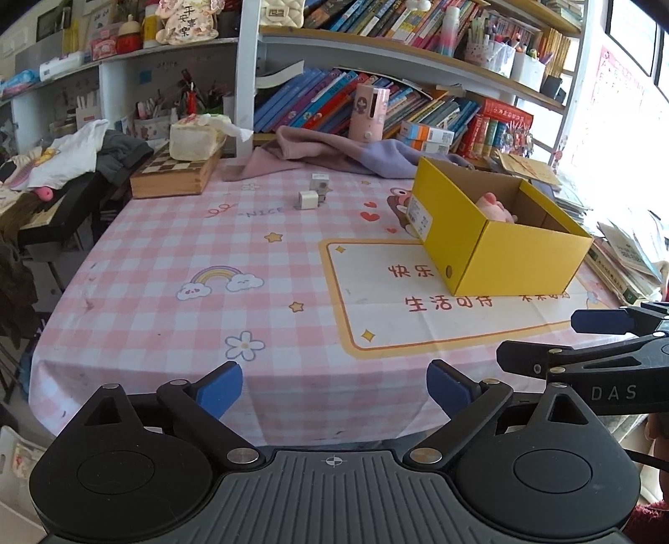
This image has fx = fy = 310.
[request] What's the z-distance of the spot at pixel column 195, row 378 from the camera?
1. 37.1cm
2. 74.9cm
3. 52.7cm
4. 26.1cm
[reply] 4.
[request] Which one is more in the foreground, the spot at pixel column 534, row 144 or the bench at column 168, row 293?
1. the spot at pixel column 534, row 144
2. the bench at column 168, row 293
[reply] 2.
[request] Give the depth of the spot at pixel column 180, row 432 relative to the camera.
1. 7.2cm
2. 20.5cm
3. 14.5cm
4. 10.2cm
[reply] 1.
[request] What distance separates the spot at pixel column 435, row 114 from the camera?
1. 112.9cm
2. 74.9cm
[reply] 2.
[request] Quick one: depth of the spot at pixel column 401, row 434?
1. 42.2cm
2. 61.5cm
[reply] 1.
[request] What depth would a depth sensor at the camera report for the spot at pixel column 152, row 333?
1. 28.5cm
2. 14.7cm
[reply] 1.
[request] Report the point-to-point distance between the bench at column 168, row 293 and the spot at pixel column 195, row 378.
1. 7.5cm
2. 12.3cm
3. 20.4cm
4. 4.5cm
[reply] 2.
